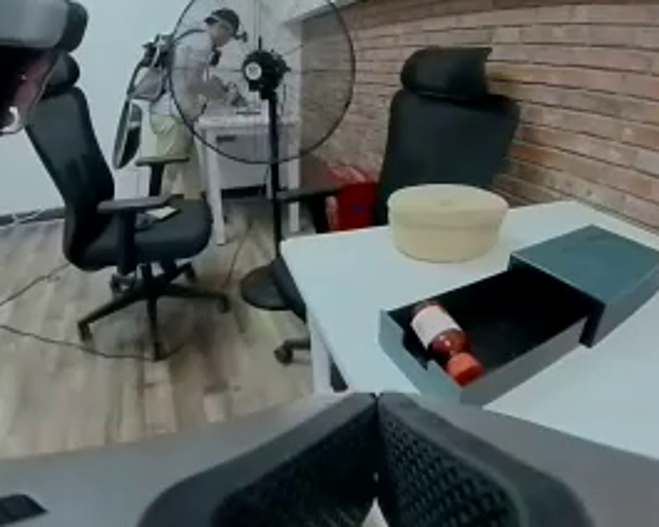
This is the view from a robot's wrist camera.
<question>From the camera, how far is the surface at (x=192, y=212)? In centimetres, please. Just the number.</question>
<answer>166.4</answer>
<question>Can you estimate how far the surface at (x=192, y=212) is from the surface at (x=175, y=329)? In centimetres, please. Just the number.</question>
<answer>52.8</answer>
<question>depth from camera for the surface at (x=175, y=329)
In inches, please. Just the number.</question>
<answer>65.4</answer>
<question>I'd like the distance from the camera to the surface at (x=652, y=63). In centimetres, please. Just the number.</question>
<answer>61.2</answer>
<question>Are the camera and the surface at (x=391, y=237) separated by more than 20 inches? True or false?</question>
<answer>True</answer>
